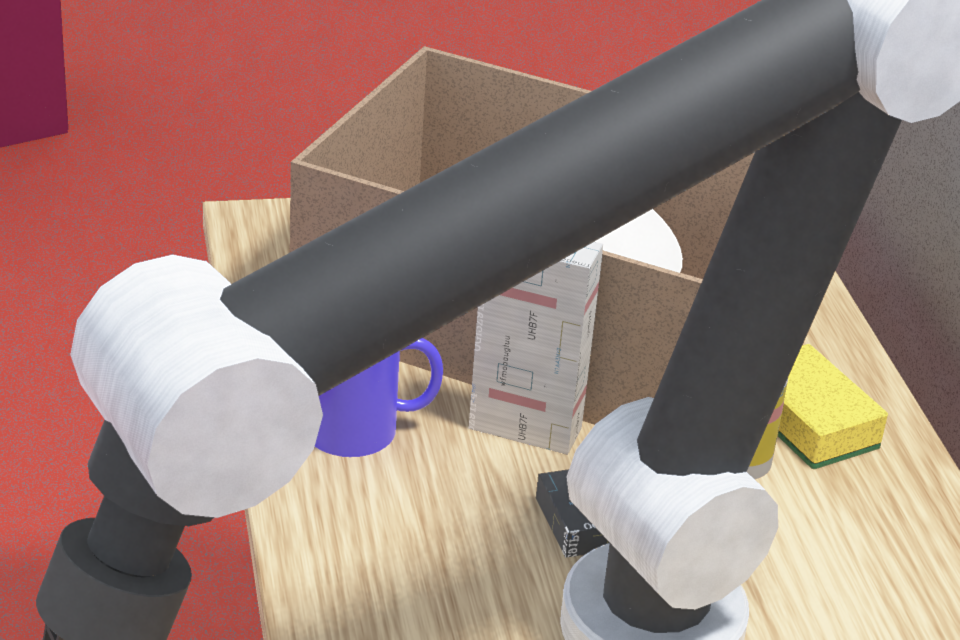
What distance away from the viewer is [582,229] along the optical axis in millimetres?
1148

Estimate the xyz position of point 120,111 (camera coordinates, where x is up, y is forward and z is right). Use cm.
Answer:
(38.1, 355.7, -65.6)

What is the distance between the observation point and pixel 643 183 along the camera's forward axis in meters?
1.154

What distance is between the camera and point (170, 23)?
12.687ft

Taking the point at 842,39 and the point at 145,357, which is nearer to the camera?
the point at 145,357

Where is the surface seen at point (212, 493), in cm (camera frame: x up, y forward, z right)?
(-9.7, 108.4, -14.9)

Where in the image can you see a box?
(537, 355)

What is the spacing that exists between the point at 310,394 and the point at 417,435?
0.562 m

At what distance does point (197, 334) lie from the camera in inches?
41.86

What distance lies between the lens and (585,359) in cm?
160.4

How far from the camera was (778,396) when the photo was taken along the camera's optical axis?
1.333 metres

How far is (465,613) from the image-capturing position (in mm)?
1465

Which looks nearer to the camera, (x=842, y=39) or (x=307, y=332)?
(x=307, y=332)

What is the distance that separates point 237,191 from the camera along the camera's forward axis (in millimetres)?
3350

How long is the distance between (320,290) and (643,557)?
0.365 m

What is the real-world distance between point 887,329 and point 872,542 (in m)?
0.427

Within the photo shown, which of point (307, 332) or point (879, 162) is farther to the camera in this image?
point (879, 162)

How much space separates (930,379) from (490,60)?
6.864 feet
